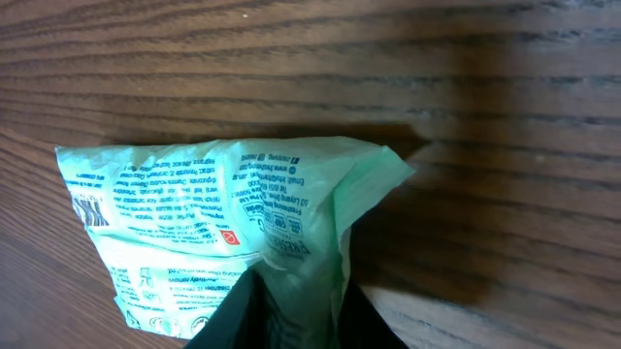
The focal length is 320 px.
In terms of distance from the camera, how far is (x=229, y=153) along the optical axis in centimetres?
9.1

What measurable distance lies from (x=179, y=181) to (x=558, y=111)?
101 mm

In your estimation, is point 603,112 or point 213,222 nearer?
point 603,112

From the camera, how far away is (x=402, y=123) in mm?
84

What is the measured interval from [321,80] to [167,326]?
0.366ft

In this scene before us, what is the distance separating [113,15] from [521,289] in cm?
15.9

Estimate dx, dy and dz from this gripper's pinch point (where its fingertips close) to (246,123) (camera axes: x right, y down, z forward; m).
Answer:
(-0.020, -0.051, 0.009)

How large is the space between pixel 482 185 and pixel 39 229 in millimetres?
224

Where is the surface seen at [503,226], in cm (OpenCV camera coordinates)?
(5.0, 1.4, 8.0)

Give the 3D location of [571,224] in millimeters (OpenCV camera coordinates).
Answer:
(63, 12, 74)

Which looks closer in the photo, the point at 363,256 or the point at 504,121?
the point at 504,121

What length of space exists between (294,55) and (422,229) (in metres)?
0.062

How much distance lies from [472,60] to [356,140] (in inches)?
1.32

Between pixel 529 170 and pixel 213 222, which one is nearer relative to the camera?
pixel 529 170

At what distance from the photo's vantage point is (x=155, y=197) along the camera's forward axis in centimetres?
10.2

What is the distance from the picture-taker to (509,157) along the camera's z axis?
2.97 inches

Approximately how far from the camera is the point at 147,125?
0.122 metres

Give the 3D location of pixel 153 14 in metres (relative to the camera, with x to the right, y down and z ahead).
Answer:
(-0.053, -0.055, 0.107)

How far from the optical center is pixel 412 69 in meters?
0.079

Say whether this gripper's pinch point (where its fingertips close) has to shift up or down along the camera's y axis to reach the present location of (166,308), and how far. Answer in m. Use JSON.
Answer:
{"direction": "down", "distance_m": 0.017}

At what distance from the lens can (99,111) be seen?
132 millimetres

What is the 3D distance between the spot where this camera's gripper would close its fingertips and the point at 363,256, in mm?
20

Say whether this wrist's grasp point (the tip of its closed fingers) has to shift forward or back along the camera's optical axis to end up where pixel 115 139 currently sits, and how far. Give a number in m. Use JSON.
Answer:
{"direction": "forward", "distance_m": 0.037}

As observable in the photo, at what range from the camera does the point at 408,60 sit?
0.260 ft

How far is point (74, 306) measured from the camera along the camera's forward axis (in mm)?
187
